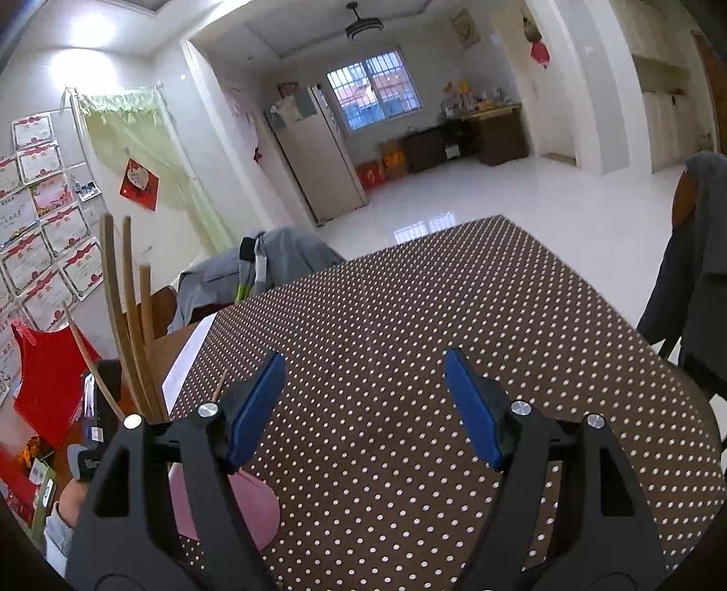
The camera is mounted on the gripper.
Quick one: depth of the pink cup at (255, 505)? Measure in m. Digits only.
0.144
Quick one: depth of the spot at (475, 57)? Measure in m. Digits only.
2.811
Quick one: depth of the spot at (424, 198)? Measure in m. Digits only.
2.920
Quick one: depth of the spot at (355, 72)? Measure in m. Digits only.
3.525
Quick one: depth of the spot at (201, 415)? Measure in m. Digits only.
0.066
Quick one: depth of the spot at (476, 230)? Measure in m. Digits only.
0.420
